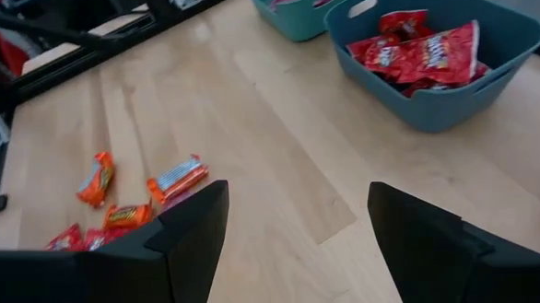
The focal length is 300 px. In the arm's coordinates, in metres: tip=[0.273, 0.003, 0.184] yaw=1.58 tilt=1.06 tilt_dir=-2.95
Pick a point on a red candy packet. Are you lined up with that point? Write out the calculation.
Red candy packet: pixel (66, 242)
Spot straight below the gripper: (354, 296)
Error right in the image ~ -0.318 m
Error up in the image ~ 0.067 m
Image right, in the arm's axes = (cos(yaw), sin(yaw)) = (cos(1.58), sin(1.58)) = (-0.009, 1.000)
Image up, in the arm's axes = (-sin(yaw), cos(yaw)) = (-1.000, -0.009)
Move = error right * image right + error up * image up = -0.318 * (-0.009, 1.000) + 0.067 * (-1.000, -0.009) = (-0.064, -0.319) m
New position = tip + move = (0.273, 0.003) + (-0.064, -0.319) = (0.209, -0.316) m
Length of the move = sqrt((-0.064)**2 + (-0.319)**2) = 0.325 m
Lined up (within 0.02 m)? 0.325 >= 0.02, so no
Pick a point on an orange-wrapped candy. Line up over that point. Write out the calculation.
Orange-wrapped candy: pixel (93, 187)
Spot straight below the gripper: (354, 296)
Error right in the image ~ -0.304 m
Error up in the image ~ 0.134 m
Image right, in the arm's axes = (cos(yaw), sin(yaw)) = (cos(1.58), sin(1.58)) = (-0.009, 1.000)
Image up, in the arm's axes = (-sin(yaw), cos(yaw)) = (-1.000, -0.009)
Move = error right * image right + error up * image up = -0.304 * (-0.009, 1.000) + 0.134 * (-1.000, -0.009) = (-0.131, -0.305) m
New position = tip + move = (0.273, 0.003) + (-0.131, -0.305) = (0.142, -0.302) m
Length of the move = sqrt((-0.131)**2 + (-0.305)**2) = 0.332 m
Lined up before the move (within 0.02 m)? 0.332 >= 0.02, so no
